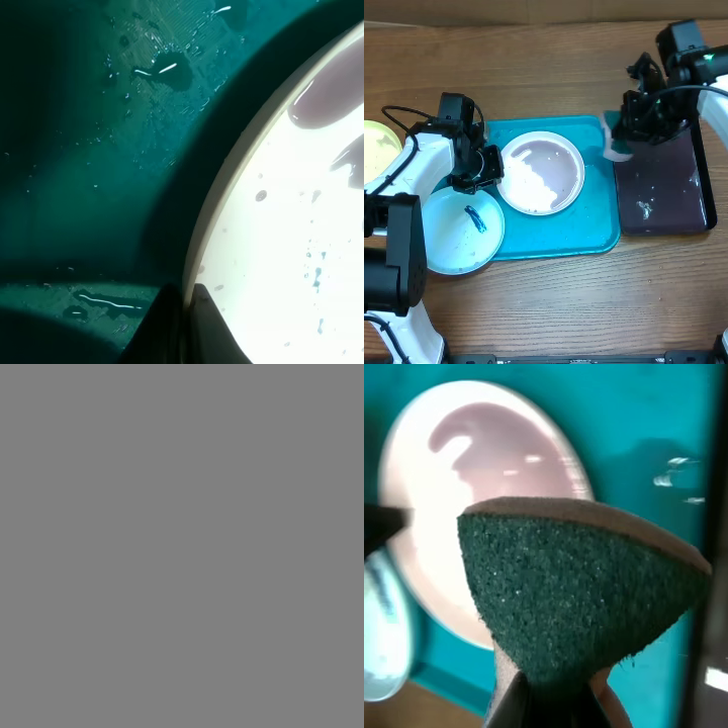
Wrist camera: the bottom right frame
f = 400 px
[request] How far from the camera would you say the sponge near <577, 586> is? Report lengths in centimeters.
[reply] The depth is 7.8 centimeters.
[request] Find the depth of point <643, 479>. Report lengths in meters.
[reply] About 0.216 meters.
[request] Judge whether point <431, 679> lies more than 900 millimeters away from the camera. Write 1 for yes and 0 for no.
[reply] 0
